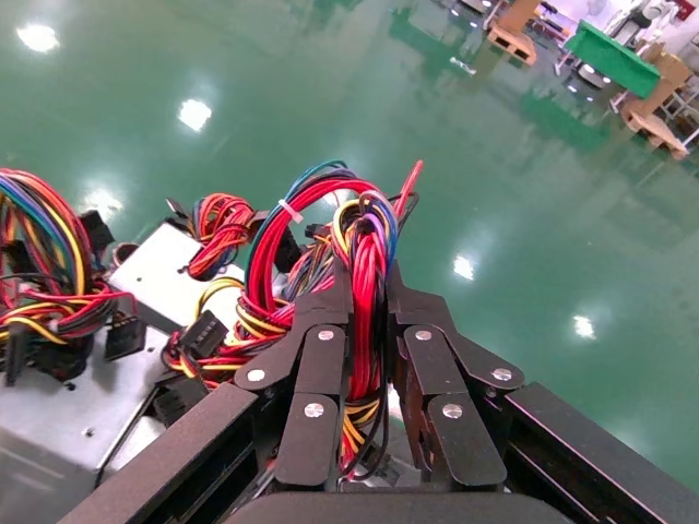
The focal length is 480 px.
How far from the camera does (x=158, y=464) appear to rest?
75 mm

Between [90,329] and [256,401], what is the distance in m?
0.169

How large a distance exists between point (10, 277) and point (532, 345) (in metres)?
2.285

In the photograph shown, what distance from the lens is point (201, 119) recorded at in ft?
6.837

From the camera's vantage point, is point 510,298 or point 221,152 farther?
point 510,298

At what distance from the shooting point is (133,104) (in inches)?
76.16

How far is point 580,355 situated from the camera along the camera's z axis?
2347 millimetres

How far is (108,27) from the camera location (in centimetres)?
219.2

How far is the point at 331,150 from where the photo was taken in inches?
95.53

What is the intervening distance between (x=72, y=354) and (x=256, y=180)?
1.832 metres

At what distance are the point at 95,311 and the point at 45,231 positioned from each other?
4.5 centimetres

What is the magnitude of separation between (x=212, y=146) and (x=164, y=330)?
73.40 inches

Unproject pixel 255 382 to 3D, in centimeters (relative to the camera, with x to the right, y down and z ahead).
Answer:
(-1.9, 2.5, 9.7)

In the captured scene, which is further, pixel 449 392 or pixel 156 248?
pixel 156 248

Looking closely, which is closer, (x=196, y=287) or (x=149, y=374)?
(x=149, y=374)

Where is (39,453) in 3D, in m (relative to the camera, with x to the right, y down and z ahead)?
(-0.141, 0.087, 0.210)

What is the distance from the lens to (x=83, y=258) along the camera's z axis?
0.233m

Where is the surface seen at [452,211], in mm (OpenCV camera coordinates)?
(567, -281, 2657)

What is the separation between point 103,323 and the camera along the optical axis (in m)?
0.230

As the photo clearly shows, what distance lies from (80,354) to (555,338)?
241.4cm

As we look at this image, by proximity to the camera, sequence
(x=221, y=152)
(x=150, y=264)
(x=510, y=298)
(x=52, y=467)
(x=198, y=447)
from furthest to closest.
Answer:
1. (x=510, y=298)
2. (x=221, y=152)
3. (x=150, y=264)
4. (x=52, y=467)
5. (x=198, y=447)

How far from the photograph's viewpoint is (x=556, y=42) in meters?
5.956

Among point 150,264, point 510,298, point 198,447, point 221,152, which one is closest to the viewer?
point 198,447
